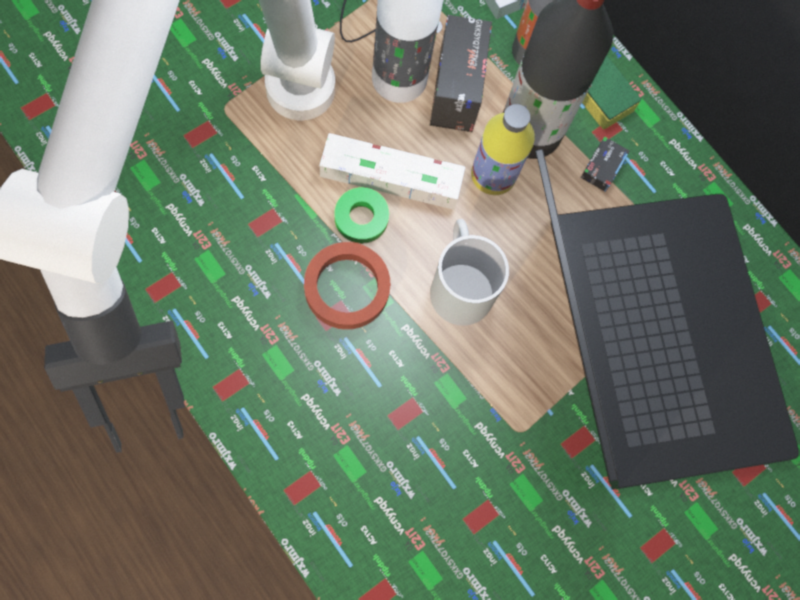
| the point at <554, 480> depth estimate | 110.3 centimeters. |
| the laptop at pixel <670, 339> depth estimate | 114.9 centimeters. |
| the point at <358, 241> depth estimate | 116.2 centimeters. |
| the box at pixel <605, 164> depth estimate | 120.3 centimeters. |
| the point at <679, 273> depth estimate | 117.6 centimeters. |
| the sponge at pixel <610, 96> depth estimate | 122.3 centimeters. |
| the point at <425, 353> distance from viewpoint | 113.7 centimeters. |
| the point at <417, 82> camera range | 119.3 centimeters. |
